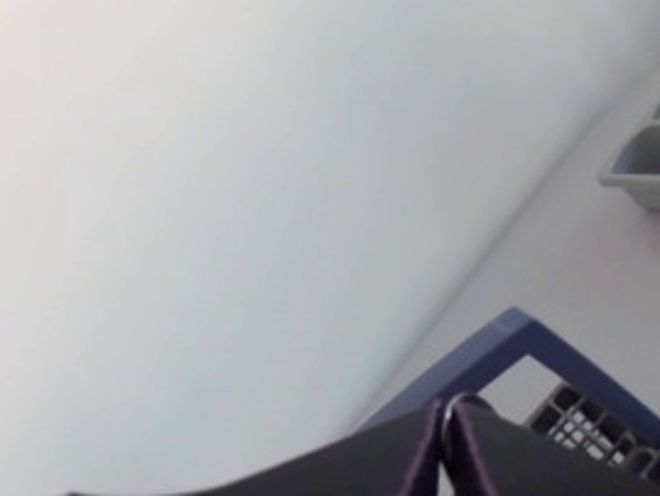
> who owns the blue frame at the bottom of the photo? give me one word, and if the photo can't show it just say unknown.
unknown
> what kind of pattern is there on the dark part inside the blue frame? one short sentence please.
it has a grid-like pattern of bars with gaps between them.
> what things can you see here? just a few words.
blue frame, grey container, dark gripper fingers, pale surface
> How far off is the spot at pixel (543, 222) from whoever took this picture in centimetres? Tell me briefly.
That's 66.3 cm.
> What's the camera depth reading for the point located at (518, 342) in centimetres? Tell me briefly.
Roughly 15.7 cm from the viewpoint.
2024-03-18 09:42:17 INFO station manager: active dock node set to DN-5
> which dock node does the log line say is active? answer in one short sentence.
the active dock node is DN-5.
